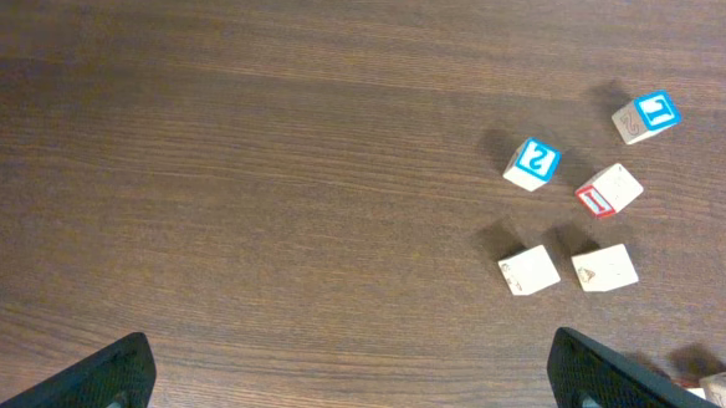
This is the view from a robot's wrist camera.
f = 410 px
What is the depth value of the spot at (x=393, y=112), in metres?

0.383

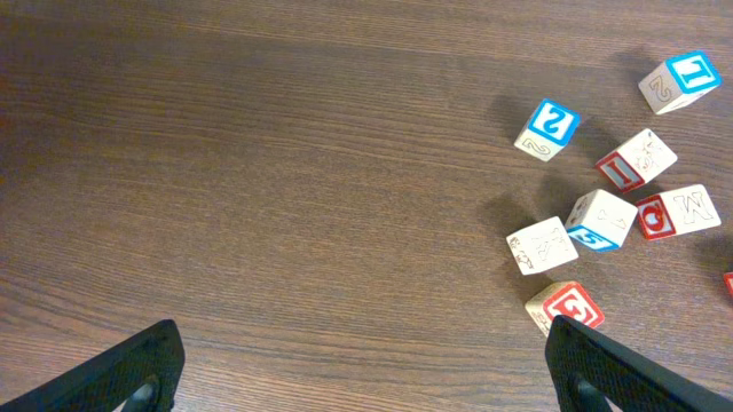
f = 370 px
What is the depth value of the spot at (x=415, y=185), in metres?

0.298

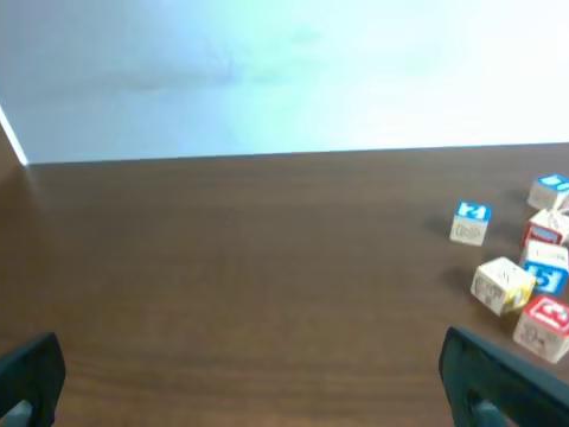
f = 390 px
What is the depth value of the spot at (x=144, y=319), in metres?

0.344

